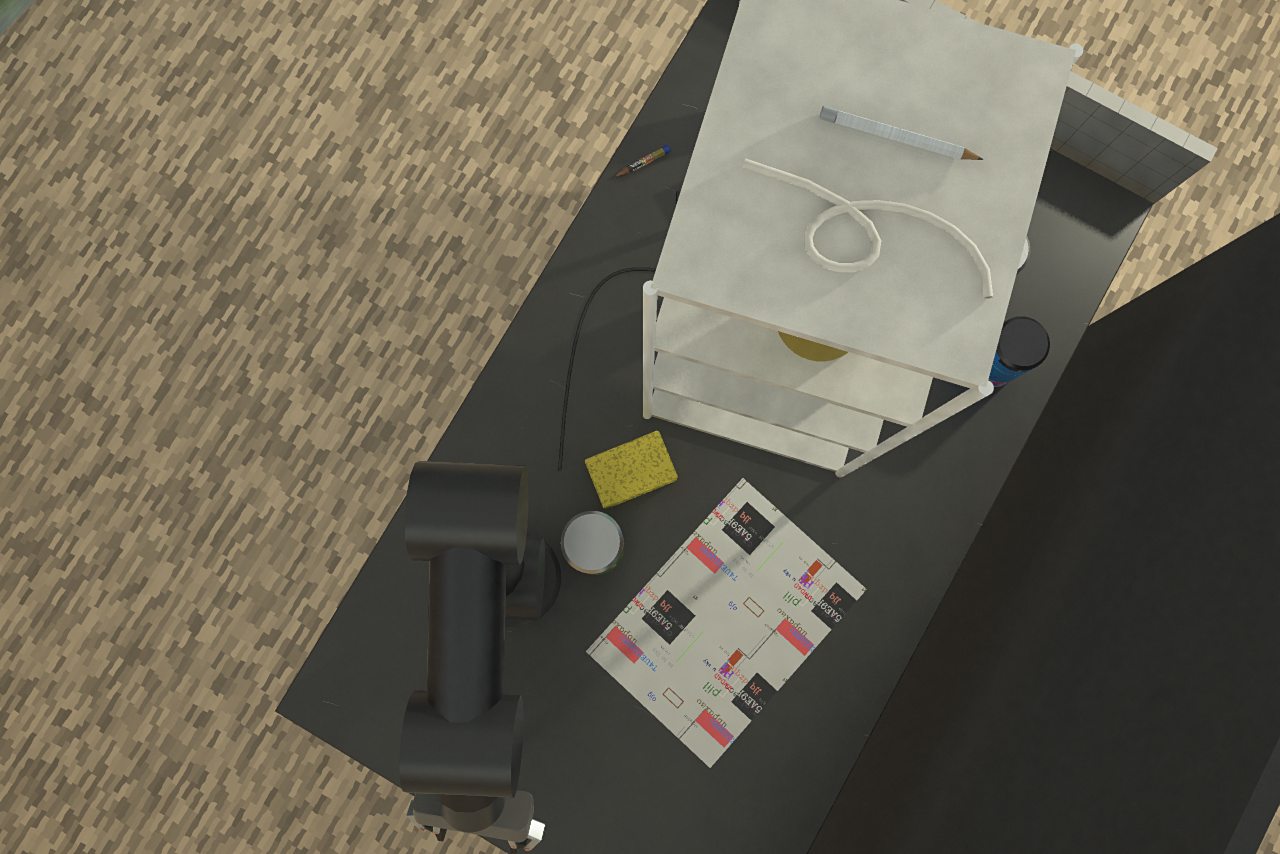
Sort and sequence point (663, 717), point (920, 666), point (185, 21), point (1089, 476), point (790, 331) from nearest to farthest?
point (790, 331) → point (663, 717) → point (1089, 476) → point (920, 666) → point (185, 21)

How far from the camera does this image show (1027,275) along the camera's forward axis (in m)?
1.462

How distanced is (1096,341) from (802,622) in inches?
32.17

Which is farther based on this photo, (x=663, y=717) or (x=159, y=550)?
(x=159, y=550)

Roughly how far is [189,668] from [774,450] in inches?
59.67

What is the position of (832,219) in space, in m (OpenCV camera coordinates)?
(0.145, -0.157, 0.837)

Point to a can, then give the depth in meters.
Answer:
(1018, 349), 1.323 meters

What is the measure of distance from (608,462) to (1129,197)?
0.781 metres

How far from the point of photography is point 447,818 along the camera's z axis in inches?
42.90

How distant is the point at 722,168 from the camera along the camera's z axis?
84.3cm

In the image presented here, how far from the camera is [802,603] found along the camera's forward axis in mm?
1401

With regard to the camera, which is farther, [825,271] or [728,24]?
[728,24]

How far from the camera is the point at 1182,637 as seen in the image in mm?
1019

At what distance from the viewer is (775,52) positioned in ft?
2.809

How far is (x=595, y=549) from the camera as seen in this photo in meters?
1.303

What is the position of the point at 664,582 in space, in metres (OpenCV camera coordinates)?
(0.031, 0.197, 1.406)

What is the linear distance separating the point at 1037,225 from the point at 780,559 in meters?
0.563

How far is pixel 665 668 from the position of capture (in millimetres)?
1390
